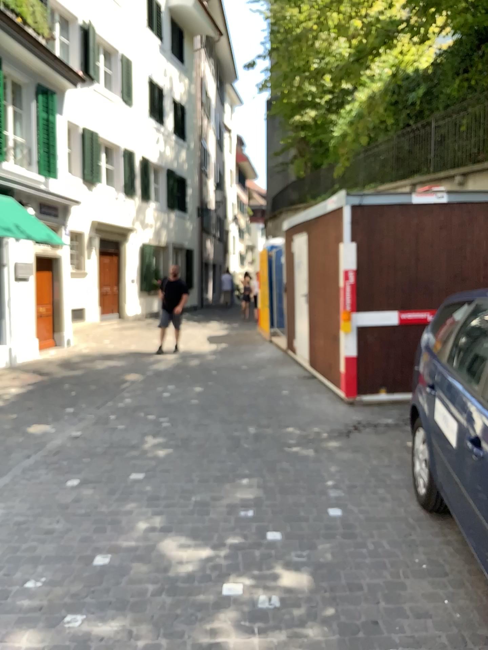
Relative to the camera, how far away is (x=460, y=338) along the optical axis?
10.3 ft

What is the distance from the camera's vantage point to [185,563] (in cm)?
302

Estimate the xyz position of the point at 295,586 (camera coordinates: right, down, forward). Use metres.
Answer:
(0.25, 1.33, 2.77)

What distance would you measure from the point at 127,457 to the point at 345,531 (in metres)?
2.14

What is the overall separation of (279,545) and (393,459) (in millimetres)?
1640

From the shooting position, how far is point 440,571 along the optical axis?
113 inches

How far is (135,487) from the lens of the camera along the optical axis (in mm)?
4086

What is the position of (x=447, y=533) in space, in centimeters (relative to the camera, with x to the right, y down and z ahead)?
(119, 124, 324)

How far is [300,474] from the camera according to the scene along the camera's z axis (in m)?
4.26

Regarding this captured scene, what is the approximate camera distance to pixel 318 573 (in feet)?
9.45

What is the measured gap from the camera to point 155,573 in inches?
115

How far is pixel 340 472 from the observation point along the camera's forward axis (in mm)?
4266

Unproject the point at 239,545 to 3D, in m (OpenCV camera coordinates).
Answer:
(-0.04, 1.29, 3.20)

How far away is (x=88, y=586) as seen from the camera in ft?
9.32
